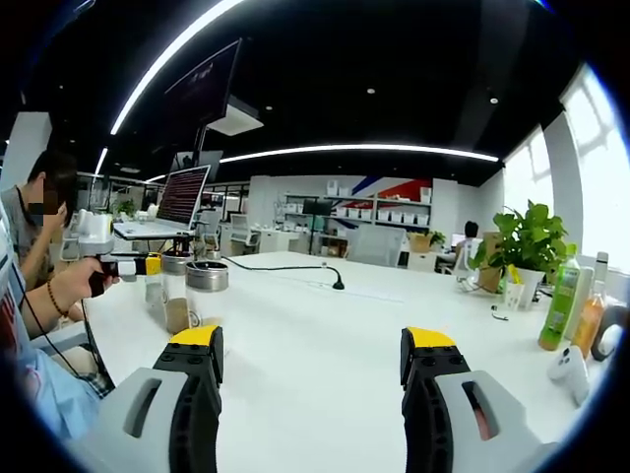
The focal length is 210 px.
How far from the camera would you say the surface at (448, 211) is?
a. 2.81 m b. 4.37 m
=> b
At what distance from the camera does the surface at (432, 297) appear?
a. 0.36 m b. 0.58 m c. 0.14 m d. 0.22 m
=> b
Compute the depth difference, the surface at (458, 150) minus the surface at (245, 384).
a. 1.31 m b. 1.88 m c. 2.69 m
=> c
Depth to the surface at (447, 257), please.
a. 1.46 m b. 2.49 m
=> b
